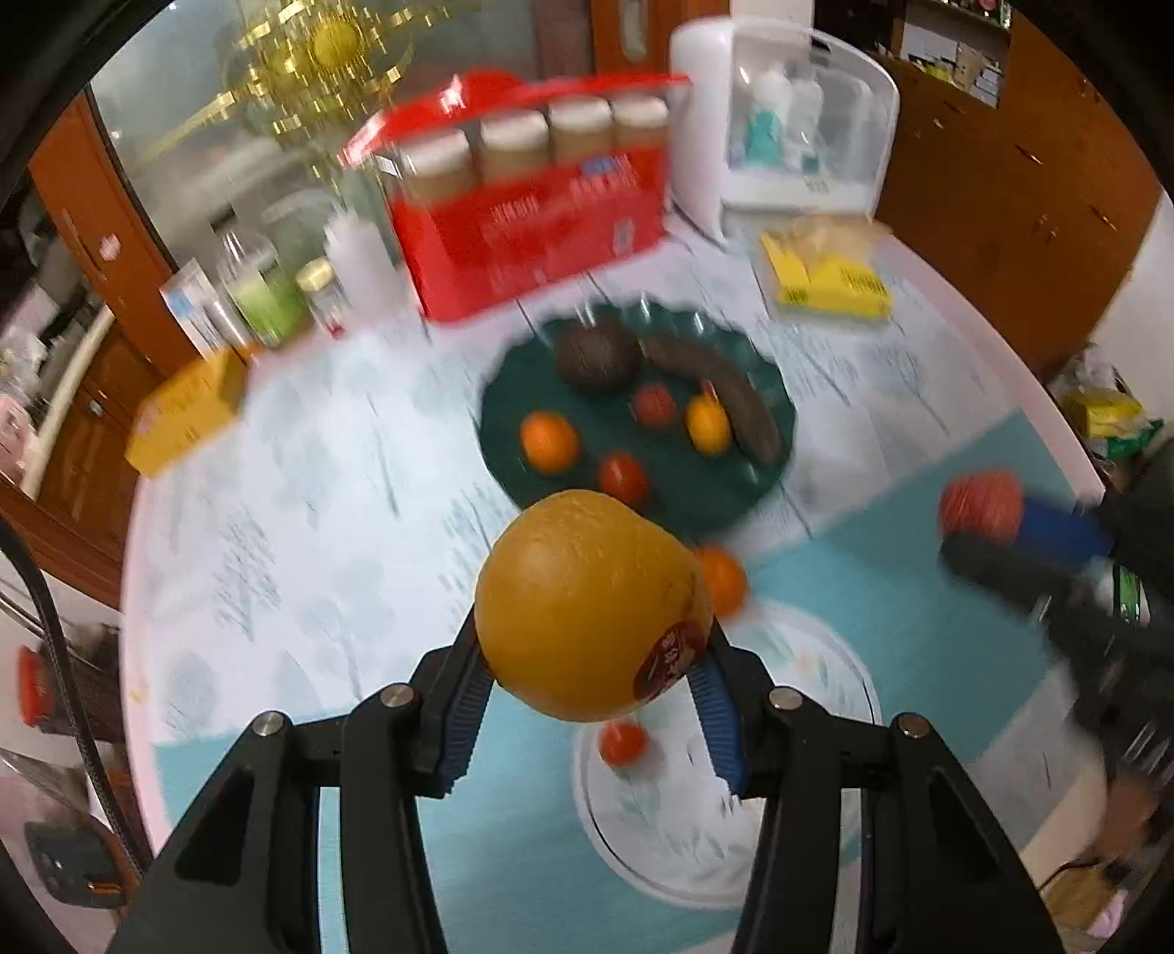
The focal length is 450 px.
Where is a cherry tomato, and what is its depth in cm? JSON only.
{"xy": [621, 740], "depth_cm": 22.6}
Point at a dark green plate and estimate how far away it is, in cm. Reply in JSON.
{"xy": [698, 494], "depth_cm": 31.0}
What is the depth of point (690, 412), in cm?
32.0
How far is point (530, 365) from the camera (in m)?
0.366
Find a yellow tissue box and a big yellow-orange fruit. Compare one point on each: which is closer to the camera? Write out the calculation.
Yellow tissue box: pixel (845, 286), depth ≈ 35.4 cm
Big yellow-orange fruit: pixel (593, 614), depth ≈ 8.2 cm
Compare the depths: 8.2 < 35.4
Answer: big yellow-orange fruit
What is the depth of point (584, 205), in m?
0.363
